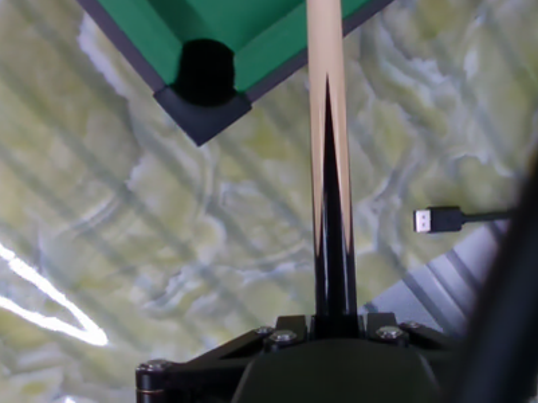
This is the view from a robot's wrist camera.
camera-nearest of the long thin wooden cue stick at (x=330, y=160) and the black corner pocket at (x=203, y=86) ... the long thin wooden cue stick
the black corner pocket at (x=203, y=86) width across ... 3.1 cm
